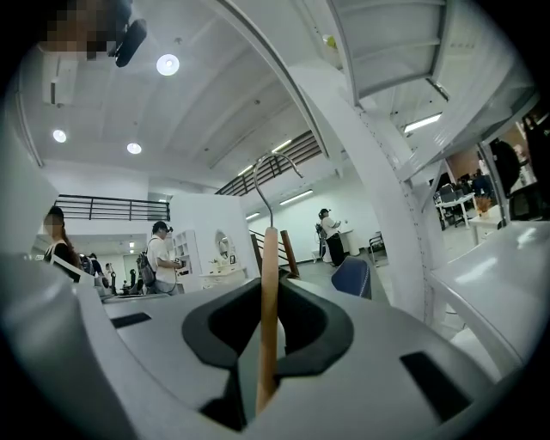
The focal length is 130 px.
1. Compare the depth of pixel 210,156 and pixel 309,268. Which is farther?
pixel 210,156
2. For this photo, is pixel 248,186 or pixel 365,142 closer to the camera?
pixel 365,142
3. What's farther from the viewpoint: pixel 236,136 or pixel 176,117?
pixel 236,136
4. Would pixel 305,128 be more than 10 m from the camera in this shot? (Y/N)
N
